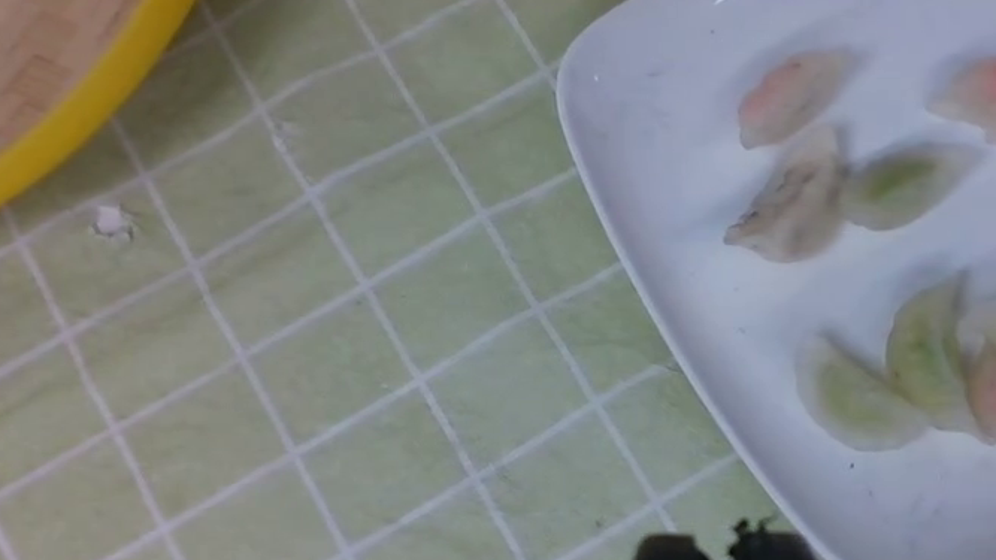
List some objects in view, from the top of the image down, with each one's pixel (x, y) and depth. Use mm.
- dumpling: [792, 94], 481 mm
- dumpling: [893, 190], 468 mm
- dumpling: [798, 215], 452 mm
- dumpling: [925, 365], 447 mm
- dumpling: [848, 400], 445 mm

